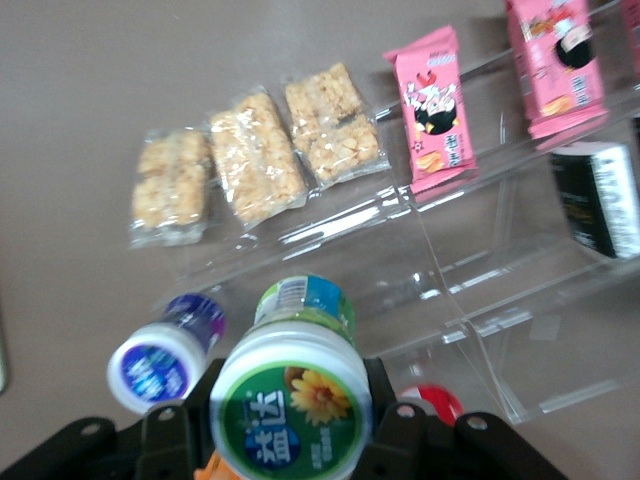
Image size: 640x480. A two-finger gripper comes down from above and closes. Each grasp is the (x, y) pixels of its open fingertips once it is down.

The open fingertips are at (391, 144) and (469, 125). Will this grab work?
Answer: Yes

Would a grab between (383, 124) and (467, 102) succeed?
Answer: Yes

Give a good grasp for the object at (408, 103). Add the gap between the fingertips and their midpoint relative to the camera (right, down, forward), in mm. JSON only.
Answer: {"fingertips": [[388, 129], [465, 110]], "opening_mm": 69, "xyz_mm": [89, -105, 336]}

